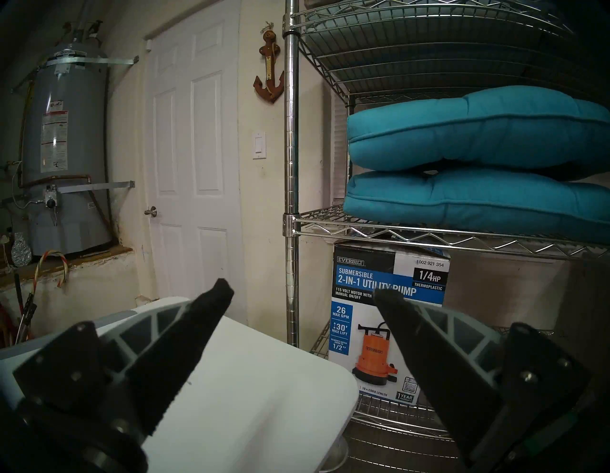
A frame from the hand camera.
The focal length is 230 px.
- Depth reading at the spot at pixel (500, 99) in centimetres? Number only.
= 22.3
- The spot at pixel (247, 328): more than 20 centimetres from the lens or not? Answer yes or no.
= yes
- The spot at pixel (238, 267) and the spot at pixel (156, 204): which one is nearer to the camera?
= spot at pixel (238, 267)
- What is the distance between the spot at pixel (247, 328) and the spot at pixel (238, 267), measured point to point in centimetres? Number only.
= 82.4
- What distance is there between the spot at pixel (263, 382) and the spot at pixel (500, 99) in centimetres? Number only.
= 45.7
